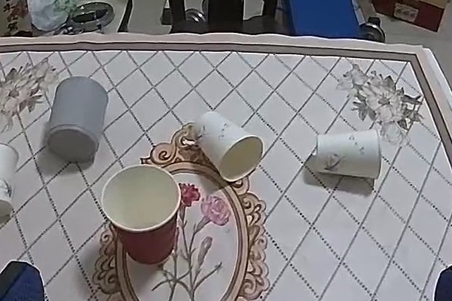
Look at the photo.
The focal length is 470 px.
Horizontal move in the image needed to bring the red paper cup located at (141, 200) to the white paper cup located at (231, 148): right.
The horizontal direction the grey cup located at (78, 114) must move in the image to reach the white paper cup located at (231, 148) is right.
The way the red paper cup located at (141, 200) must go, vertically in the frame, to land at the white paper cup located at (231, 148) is up.
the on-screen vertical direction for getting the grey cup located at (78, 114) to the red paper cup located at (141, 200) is down
